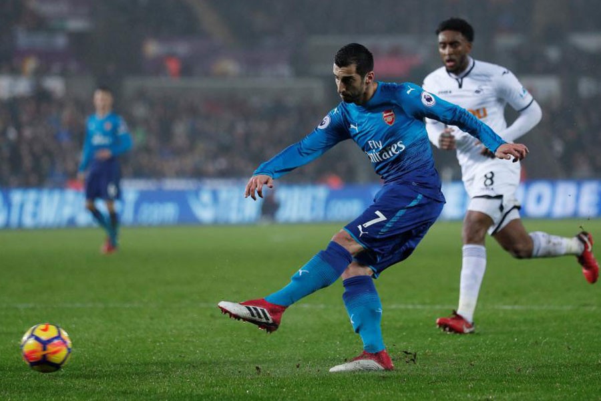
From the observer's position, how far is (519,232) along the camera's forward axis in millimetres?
14250

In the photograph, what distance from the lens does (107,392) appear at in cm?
897

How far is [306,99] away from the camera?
70.6 meters

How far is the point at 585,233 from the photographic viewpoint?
14.9 m

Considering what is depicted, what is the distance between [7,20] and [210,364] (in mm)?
56189

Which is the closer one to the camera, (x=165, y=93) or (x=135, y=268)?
(x=135, y=268)

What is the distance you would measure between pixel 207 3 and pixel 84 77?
365 inches

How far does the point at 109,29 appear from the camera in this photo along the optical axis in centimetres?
6662

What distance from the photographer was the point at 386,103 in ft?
34.7

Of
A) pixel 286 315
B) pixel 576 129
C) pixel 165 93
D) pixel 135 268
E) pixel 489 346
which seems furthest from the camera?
pixel 165 93

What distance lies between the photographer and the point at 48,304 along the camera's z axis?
17141mm

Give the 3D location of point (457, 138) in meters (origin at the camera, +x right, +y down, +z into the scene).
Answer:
(1.25, -0.50, 14.70)

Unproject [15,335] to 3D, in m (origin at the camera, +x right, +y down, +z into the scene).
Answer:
(-2.07, 0.97, 13.37)

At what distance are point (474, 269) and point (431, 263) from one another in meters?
12.0

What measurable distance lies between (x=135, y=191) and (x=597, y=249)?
2276 centimetres

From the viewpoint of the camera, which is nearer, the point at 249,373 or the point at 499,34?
the point at 249,373

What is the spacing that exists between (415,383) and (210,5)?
65.2 metres

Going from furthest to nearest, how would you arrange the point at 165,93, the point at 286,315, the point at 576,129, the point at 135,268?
the point at 165,93, the point at 576,129, the point at 135,268, the point at 286,315

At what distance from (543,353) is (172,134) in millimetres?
52322

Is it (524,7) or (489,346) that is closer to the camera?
(489,346)

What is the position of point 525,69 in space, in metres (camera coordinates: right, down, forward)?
(8.16, -4.72, 66.87)

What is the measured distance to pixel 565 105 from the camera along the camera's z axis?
6184 centimetres

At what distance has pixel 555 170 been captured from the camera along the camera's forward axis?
54719 mm
